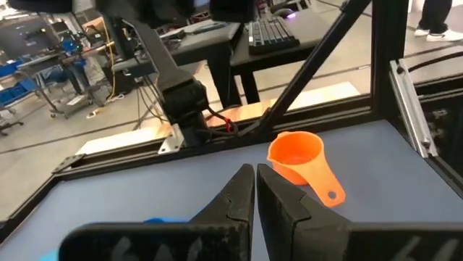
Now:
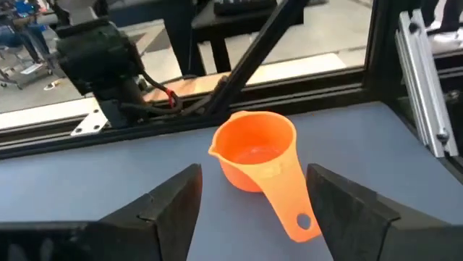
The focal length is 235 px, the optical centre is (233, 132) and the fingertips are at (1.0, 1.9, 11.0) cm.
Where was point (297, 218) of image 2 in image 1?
[328, 194]
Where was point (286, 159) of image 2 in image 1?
[318, 161]
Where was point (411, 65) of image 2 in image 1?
[400, 95]
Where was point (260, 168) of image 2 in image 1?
[302, 167]
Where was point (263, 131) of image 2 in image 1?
[300, 144]
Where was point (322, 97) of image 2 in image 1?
[341, 118]
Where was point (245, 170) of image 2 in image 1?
[293, 168]
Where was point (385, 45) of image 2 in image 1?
[383, 80]
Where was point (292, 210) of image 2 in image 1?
[325, 189]
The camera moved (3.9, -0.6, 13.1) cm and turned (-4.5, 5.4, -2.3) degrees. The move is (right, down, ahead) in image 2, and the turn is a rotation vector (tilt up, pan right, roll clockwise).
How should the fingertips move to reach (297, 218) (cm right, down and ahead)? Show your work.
In image 1: (328, 194)
Lens distortion: small
Without the rotation = (328, 194) rotated by (4.5, -5.4, 2.3) degrees = (300, 176)
Shift in y = 176 − 218 = -42 px
Pixels from centre = 176 − 132 = 44 px
Depth = (focal length × move down − pixels from centre × move ahead) / shift = (235 × (-0.6) − 44 × 13.1) / (-42) = (-141 − 576.4) / (-42) = -717.4 / (-42) = 17.1 cm
Right of the camera = (x − centre x) × depth / focal length = (297 − 233) × 17.1 / 235 = 4.7 cm
Down from the camera = (y − centre y) × depth / focal length = (218 − 132) × 17.1 / 235 = 6.3 cm
Offset = (right, down, depth) − fingertips = (4.7, 6.3, 17.1) − (1.0, 1.9, 11.0) = (3.7, 4.4, 6.1) cm
Would closing now pinch that exact spot? no
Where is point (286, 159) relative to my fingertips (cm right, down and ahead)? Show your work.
In image 1: (318, 161)
Lens distortion: small, but the point shifts too little to triangulate reliably
Depth ≈ 19.5 cm
Right of the camera = (x − centre x) × depth / focal length = (286 − 233) × 19.5 / 235 = 4.4 cm
Down from the camera = (y − centre y) × depth / focal length = (159 − 132) × 19.5 / 235 = 2.2 cm
Offset = (right, down, depth) − fingertips = (4.4, 2.2, 19.5) − (1.0, 1.9, 11.0) = (3.4, 0.3, 8.5) cm
Would closing now pinch that exact spot? no
